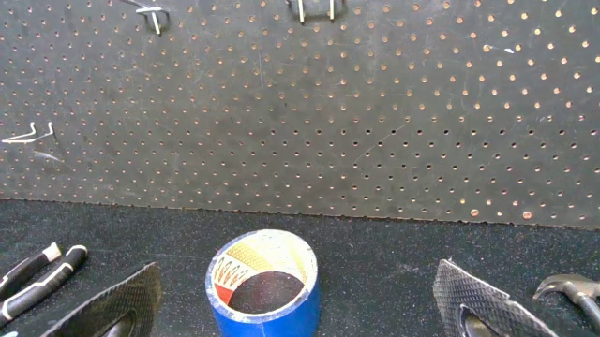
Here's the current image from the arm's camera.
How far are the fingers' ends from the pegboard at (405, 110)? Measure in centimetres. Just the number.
25.5
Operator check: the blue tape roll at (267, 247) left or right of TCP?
left
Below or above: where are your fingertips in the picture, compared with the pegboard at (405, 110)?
below
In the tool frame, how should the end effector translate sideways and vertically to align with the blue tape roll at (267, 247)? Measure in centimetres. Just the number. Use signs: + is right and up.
(-3.0, -11.4)
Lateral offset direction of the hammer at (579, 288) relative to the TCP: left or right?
right
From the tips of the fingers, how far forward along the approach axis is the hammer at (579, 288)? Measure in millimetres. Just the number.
99
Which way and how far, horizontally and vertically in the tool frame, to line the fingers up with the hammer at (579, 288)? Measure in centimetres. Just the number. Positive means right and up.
(22.0, -12.2)
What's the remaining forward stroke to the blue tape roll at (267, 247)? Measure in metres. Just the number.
0.134
